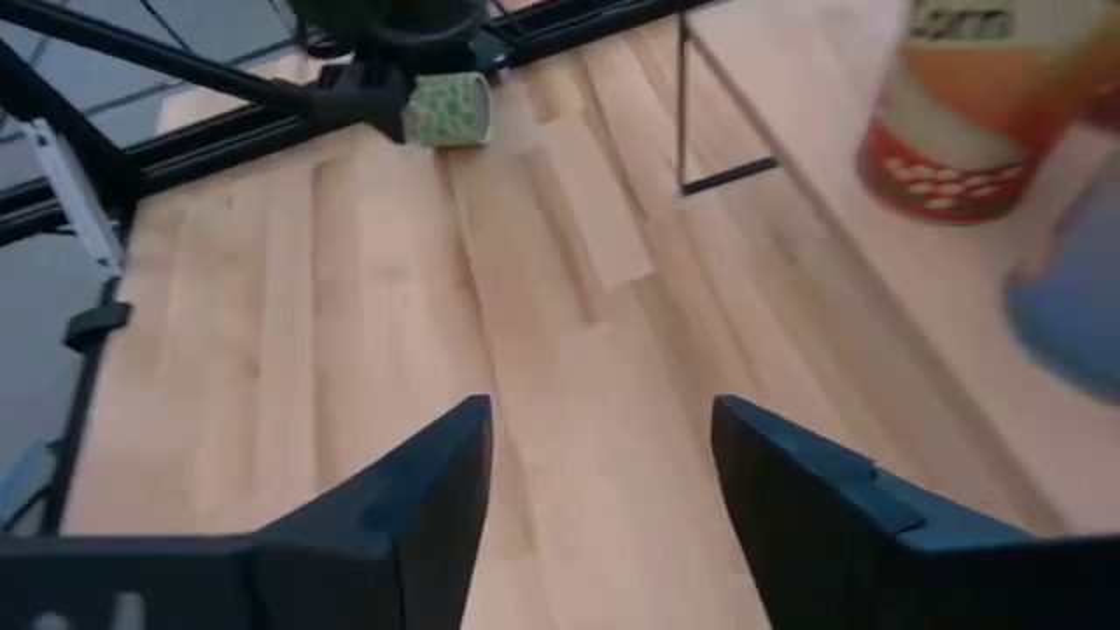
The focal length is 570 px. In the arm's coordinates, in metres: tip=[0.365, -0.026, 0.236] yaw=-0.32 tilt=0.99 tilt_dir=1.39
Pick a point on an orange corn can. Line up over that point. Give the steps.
Orange corn can: pixel (1005, 63)
Spot straight below the gripper: (667, 611)
Gap right in the image ≈ 0.125 m
Gap up in the image ≈ 0.117 m
Image right, in the arm's axes = (cos(yaw), sin(yaw)) = (cos(-0.32), sin(-0.32)) = (0.949, -0.315)
Image up, in the arm's axes = (-sin(yaw), cos(yaw)) = (0.315, 0.949)
Move = gap right * image right + gap up * image up = 0.125 * (0.949, -0.315) + 0.117 * (0.315, 0.949) = (0.155, 0.072) m
Goal = tip + move = (0.365, -0.026) + (0.155, 0.072) = (0.520, 0.046) m
Distance to move = sqrt(0.155^2 + 0.072^2) = 0.171 m
Lined up to begin with (within 0.02 m)? 0.171 >= 0.02, so no
